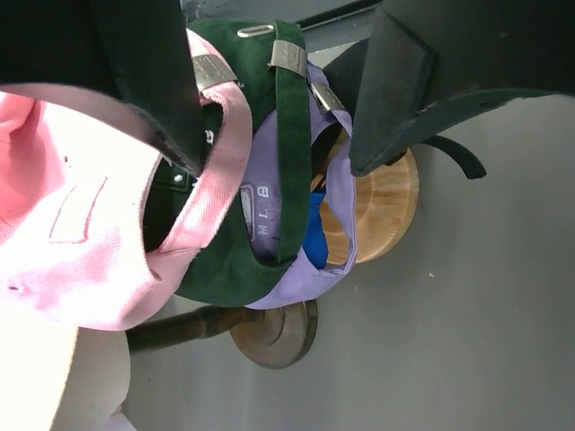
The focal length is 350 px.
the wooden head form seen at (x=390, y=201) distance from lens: 12.0 in
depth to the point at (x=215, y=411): 20.9 in
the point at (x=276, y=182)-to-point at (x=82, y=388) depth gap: 3.6 in
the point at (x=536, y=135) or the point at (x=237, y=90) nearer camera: the point at (x=237, y=90)
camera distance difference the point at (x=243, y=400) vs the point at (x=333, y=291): 4.1 in
